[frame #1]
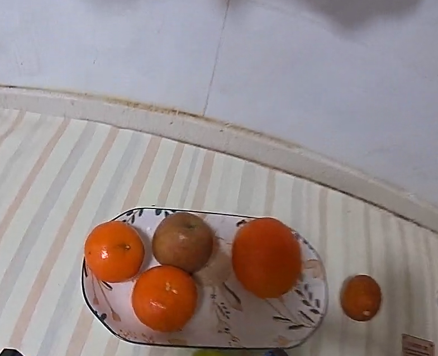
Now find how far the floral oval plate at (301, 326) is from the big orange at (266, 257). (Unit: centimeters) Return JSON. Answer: {"estimate_cm": 9.6}
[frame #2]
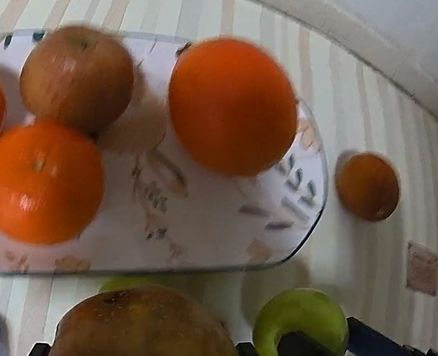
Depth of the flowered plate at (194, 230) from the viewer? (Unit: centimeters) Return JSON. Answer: {"estimate_cm": 21.2}
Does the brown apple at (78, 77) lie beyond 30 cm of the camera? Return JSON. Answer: {"estimate": false}
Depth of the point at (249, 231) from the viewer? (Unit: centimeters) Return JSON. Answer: {"estimate_cm": 22.6}
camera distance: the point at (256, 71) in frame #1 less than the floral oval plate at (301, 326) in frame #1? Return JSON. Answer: {"estimate": false}
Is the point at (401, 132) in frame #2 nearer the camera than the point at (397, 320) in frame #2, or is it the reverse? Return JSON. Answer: {"estimate": "point at (397, 320) in frame #2"}
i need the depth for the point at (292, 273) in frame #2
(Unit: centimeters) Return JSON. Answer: {"estimate_cm": 24.6}
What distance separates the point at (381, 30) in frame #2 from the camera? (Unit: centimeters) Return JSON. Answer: {"estimate_cm": 35.0}
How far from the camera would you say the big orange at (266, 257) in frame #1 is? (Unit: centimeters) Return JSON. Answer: {"estimate_cm": 33.3}
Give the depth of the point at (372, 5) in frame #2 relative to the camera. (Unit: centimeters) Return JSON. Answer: {"estimate_cm": 31.9}
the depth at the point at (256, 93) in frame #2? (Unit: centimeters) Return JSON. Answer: {"estimate_cm": 17.8}
